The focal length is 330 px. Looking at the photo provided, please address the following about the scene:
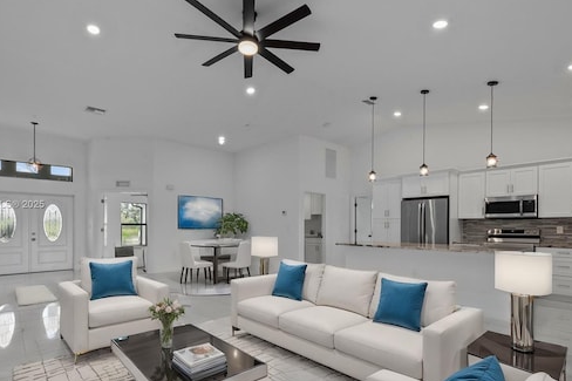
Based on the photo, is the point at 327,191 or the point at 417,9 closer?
the point at 417,9

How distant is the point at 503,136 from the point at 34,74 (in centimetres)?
801

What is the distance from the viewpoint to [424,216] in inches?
273

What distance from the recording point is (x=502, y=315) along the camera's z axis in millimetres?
4133

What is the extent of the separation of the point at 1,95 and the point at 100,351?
4.84 metres

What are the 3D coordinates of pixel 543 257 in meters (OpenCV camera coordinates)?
(1.65, 0.44, 2.23)

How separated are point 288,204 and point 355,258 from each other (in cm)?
268

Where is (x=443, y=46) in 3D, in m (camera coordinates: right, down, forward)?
(1.78, -1.63, 4.00)

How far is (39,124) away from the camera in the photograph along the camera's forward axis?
698 cm

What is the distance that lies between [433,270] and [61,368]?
4454 millimetres

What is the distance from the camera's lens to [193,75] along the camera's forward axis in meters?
4.85

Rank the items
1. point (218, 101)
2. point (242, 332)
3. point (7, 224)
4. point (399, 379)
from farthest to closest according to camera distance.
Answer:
point (7, 224)
point (218, 101)
point (242, 332)
point (399, 379)

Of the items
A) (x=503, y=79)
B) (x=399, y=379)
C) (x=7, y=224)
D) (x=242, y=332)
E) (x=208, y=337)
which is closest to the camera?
(x=399, y=379)

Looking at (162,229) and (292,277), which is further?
(162,229)

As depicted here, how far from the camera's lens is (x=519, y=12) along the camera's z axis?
3317 millimetres

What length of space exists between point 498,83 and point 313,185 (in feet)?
13.6

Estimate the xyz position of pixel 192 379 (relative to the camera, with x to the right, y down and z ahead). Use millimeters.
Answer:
(-548, 1106, 1882)

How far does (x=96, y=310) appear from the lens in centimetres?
305

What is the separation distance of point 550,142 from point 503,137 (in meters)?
0.71

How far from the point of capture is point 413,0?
321 cm

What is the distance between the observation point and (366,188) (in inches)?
345

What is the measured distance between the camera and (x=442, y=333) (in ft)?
7.22

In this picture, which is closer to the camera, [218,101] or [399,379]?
[399,379]
